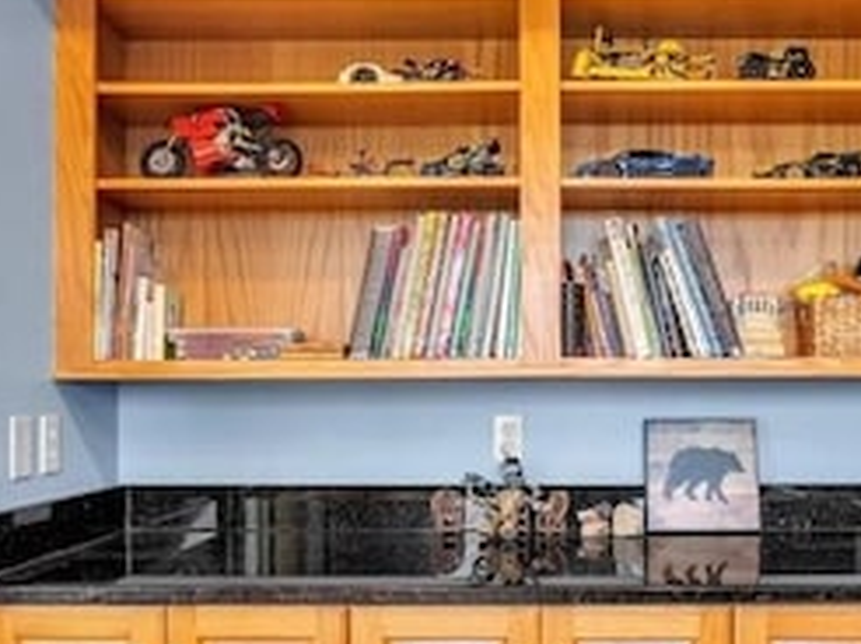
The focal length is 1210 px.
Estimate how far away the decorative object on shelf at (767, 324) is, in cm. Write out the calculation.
Edge pixels: (763, 291), (763, 359)
Real size ≈ 13.6 cm
Size in the image = 359 − 291 = 68 px
Depth = focal length × real size ÷ size in the image = 1210 × 13.6 ÷ 68 = 242.0 cm
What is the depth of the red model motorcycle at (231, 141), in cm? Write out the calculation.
Edge pixels: (141, 149), (302, 147)
Real size ≈ 31.7 cm
Size in the image = √((302 − 141)² + (149 − 147)²) = 161 px
Depth = focal length × real size ÷ size in the image = 1210 × 31.7 ÷ 161 = 238.2 cm
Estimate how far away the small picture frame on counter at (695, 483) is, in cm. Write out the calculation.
Edge pixels: (644, 476), (759, 477)
Real size ≈ 24.1 cm
Size in the image = √((759 − 644)² + (477 − 476)²) = 115 px
Depth = focal length × real size ÷ size in the image = 1210 × 24.1 ÷ 115 = 253.6 cm
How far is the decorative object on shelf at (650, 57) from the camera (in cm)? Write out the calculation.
Edge pixels: (571, 60), (714, 60)
Real size ≈ 27.8 cm
Size in the image = 714 − 571 = 143 px
Depth = focal length × real size ÷ size in the image = 1210 × 27.8 ÷ 143 = 235.2 cm
